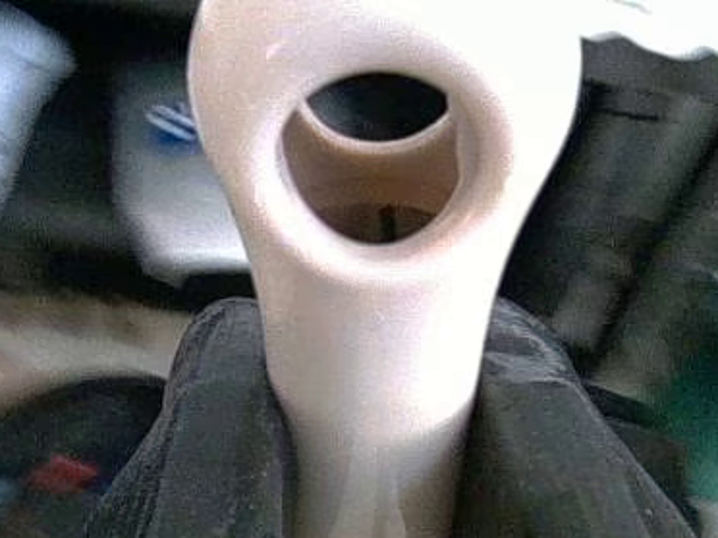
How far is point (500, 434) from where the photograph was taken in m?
0.070

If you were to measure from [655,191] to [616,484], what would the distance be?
0.941 meters

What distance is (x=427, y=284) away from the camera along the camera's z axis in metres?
0.063

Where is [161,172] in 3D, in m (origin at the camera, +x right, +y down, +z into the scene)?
(-0.160, -0.078, 0.630)

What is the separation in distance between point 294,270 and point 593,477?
0.097 ft

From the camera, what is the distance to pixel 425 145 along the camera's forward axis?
0.236 ft

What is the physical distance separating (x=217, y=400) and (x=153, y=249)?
553mm

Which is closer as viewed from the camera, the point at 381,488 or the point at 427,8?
the point at 427,8

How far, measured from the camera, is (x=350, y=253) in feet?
0.207

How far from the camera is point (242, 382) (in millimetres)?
76

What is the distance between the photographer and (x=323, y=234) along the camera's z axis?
0.063 meters

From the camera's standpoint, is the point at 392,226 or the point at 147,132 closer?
the point at 392,226

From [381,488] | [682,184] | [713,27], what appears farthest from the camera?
[682,184]

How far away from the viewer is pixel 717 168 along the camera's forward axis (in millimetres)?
846

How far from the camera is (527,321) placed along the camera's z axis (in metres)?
0.090

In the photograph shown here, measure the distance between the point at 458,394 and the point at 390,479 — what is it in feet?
0.038

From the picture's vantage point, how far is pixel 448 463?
0.079 m

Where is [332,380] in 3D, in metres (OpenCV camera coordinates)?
(-0.002, 0.010, 0.070)

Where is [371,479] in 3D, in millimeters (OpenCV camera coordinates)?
(1, 21, 77)

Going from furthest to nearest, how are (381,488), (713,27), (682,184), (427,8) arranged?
(682,184) > (713,27) > (381,488) > (427,8)

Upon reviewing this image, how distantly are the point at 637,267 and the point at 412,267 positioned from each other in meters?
0.939

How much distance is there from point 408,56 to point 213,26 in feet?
0.054

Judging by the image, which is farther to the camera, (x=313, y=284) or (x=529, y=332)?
(x=529, y=332)
